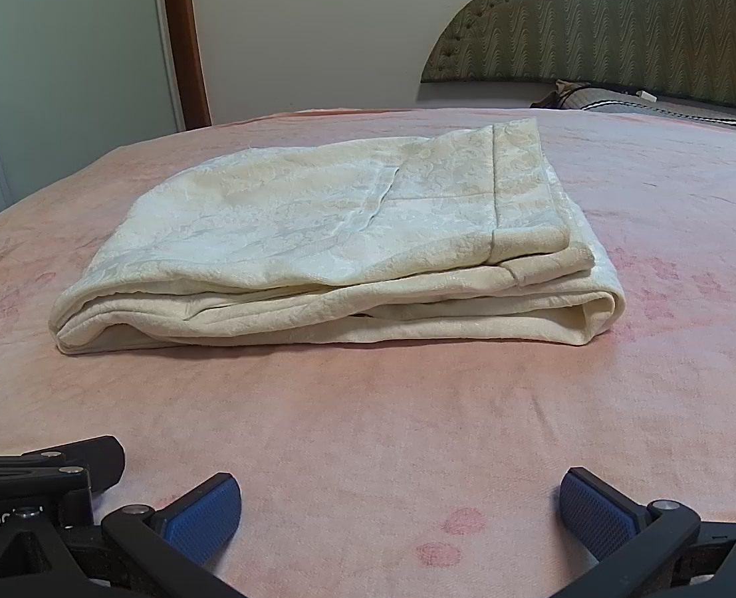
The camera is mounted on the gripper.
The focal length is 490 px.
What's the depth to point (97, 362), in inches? 8.8 inches
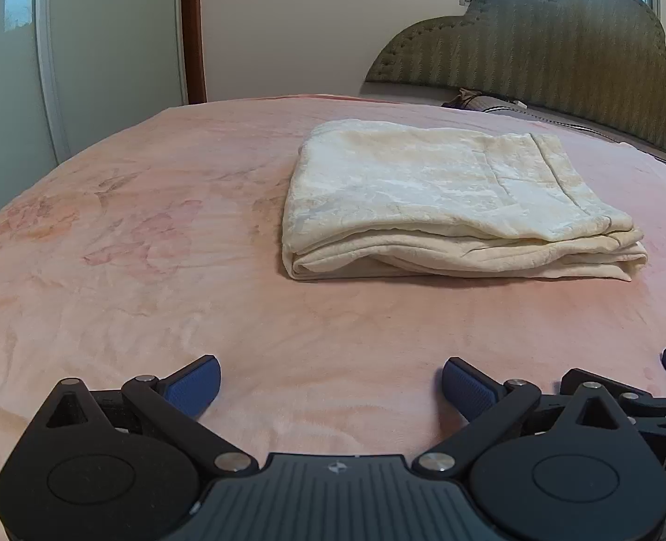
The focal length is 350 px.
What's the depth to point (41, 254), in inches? 8.1 inches
